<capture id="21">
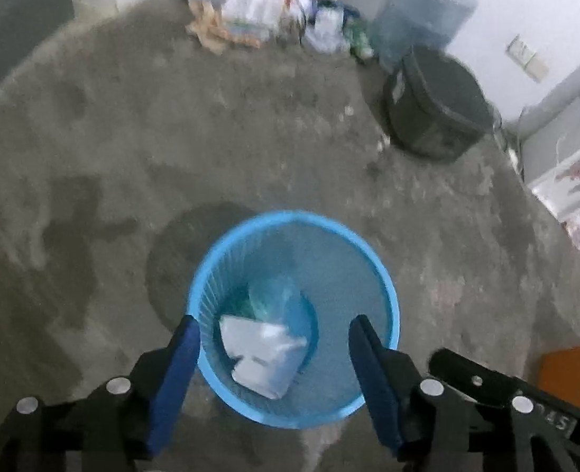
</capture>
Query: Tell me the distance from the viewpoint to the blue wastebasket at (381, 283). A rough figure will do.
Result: 40 cm from the camera.
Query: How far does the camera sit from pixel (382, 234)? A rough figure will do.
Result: 70 cm from the camera.
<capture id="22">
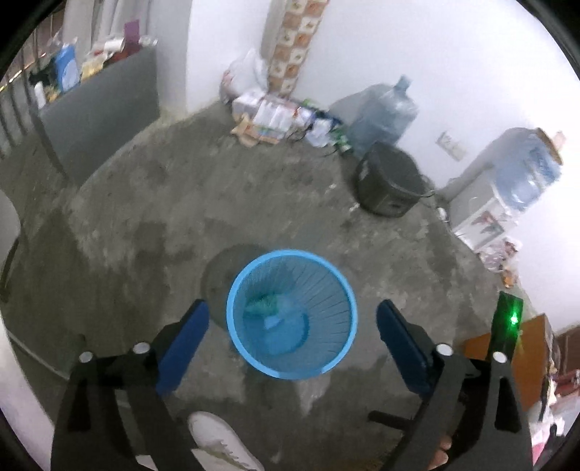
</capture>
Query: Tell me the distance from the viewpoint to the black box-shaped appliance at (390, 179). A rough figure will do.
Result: Roughly 71 cm.
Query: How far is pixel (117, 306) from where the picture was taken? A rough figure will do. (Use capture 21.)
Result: Its depth is about 50 cm.
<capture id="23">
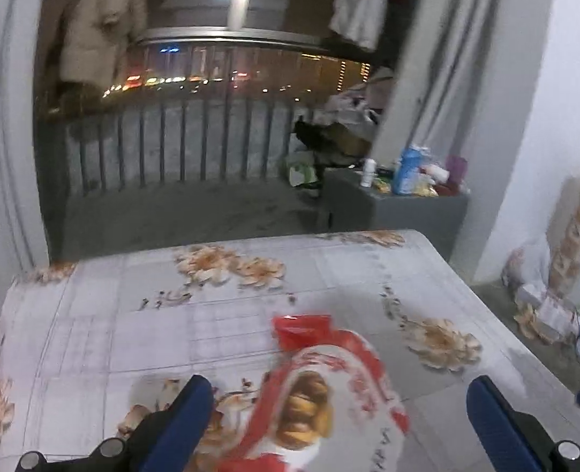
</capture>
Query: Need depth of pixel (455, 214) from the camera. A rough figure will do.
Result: About 131 cm.
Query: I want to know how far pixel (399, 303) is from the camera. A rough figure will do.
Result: The depth is 46 cm.
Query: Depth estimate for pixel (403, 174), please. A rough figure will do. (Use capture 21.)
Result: Depth: 78 cm.
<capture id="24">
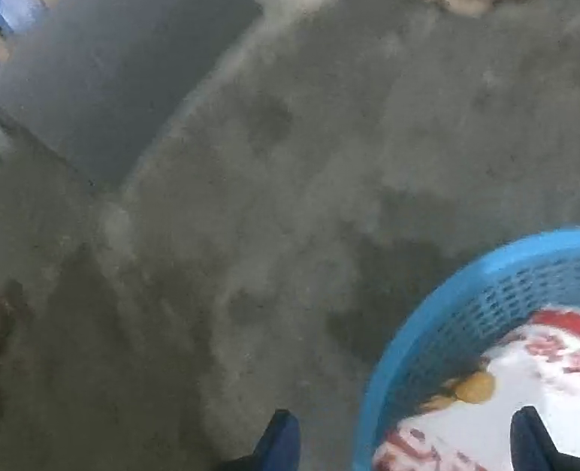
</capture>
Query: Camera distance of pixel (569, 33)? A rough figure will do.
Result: The camera is 58 cm from pixel (569, 33).
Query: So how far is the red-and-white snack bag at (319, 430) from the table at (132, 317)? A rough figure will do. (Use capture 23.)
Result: My estimate is 30 cm.
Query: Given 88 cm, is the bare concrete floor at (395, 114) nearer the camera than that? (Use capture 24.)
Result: yes
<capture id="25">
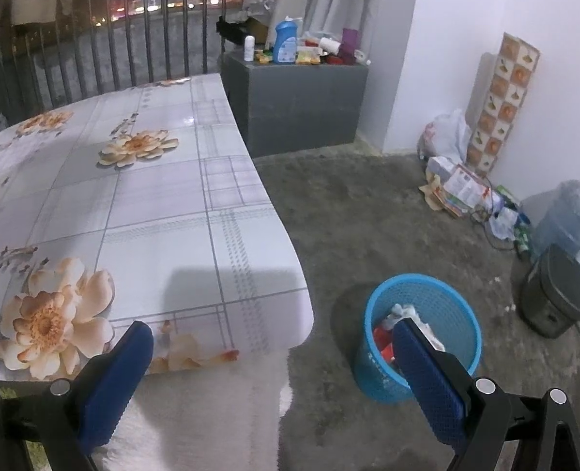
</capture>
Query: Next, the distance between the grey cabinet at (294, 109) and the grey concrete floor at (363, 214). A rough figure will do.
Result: Around 50 cm.
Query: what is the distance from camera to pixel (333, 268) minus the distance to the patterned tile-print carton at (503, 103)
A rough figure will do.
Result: Roughly -17 cm.
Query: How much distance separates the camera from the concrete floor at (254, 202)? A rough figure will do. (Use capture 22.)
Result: Roughly 76 cm.
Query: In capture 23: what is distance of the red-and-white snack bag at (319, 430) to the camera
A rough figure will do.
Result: Looks like 18 cm.
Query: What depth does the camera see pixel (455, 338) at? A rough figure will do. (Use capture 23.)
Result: Around 40 cm.
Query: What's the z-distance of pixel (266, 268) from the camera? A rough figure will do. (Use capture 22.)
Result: The depth is 47 cm.
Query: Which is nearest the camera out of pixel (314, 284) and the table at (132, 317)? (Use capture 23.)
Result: The table at (132, 317) is closest.
